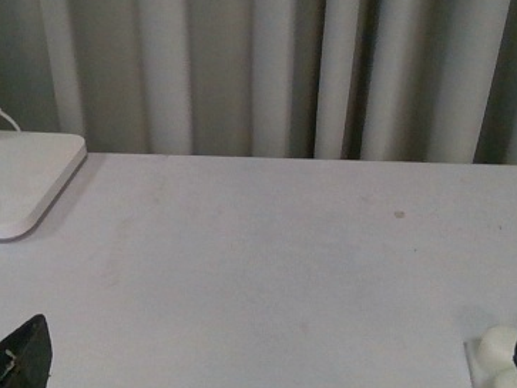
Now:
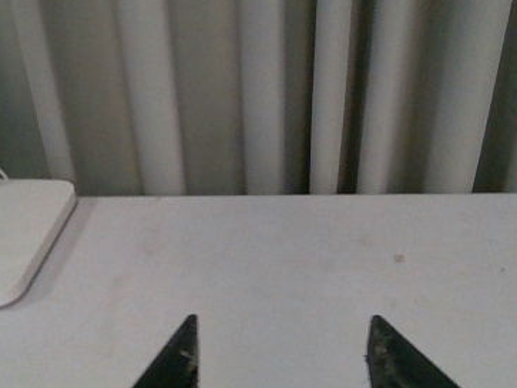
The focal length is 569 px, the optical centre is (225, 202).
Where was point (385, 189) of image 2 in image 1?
[388, 155]
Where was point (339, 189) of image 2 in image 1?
[343, 153]
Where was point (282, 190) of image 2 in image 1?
[288, 153]
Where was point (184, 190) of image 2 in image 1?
[191, 148]
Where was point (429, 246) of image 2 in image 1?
[429, 205]
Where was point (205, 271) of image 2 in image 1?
[210, 218]
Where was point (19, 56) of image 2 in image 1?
[37, 11]
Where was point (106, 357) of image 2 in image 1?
[111, 285]
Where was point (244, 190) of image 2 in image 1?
[250, 151]
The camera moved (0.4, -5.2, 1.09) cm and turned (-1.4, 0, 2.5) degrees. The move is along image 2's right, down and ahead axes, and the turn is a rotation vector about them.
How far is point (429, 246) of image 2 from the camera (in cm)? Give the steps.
Same point in image 1: (429, 205)
Lens distortion: small
Without the rotation = (429, 205) rotated by (1.4, 0, -2.5) degrees = (429, 182)
Parallax in y = 182 - 246 = -64 px
Pixels from centre = 182 - 202 = -20 px
Depth = (focal length · move down - pixels from centre · move ahead) / parallax = (569 · (-5.2) - (-20) · 1.09) / (-64) = (-2958.8 - (-21.8)) / (-64) = -2937 / (-64) = 45.9 cm
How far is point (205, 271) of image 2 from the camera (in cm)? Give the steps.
Same point in image 1: (210, 218)
Lens distortion: small
Without the rotation = (210, 218) rotated by (1.4, 0, -2.5) degrees = (210, 205)
Parallax in y = 205 - 271 = -66 px
Pixels from centre = 205 - 202 = 3 px
Depth = (focal length · move down - pixels from centre · move ahead) / parallax = (569 · (-5.2) - 3 · 1.09) / (-66) = (-2958.8 - 3.27) / (-66) = -2962.07 / (-66) = 44.9 cm
